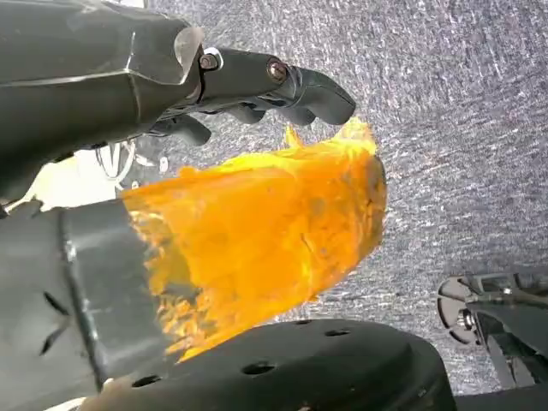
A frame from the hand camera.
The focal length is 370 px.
distance from camera to point 479,351? Report lengths in inches. -> Around 18.4 inches.
Between point 372,71 and point 232,132, what's the distance? Report lengths in inches. -> Around 12.0 inches.
Need the farther of point 232,132 and point 527,108 from the camera. -> Point 232,132.
Estimate how far point 336,32 lies from point 527,108 in the physical scene. Report lengths in inches. -> Around 11.8 inches.
Camera distance of point 425,129? Report lengths in inches. -> Around 19.9 inches.
From where this photo was taken, how far away is point 336,32? Report lengths in inches. -> Around 23.2 inches.
how about point 372,71, is it farther than 10 inches from the camera
Answer yes or no. -> Yes.
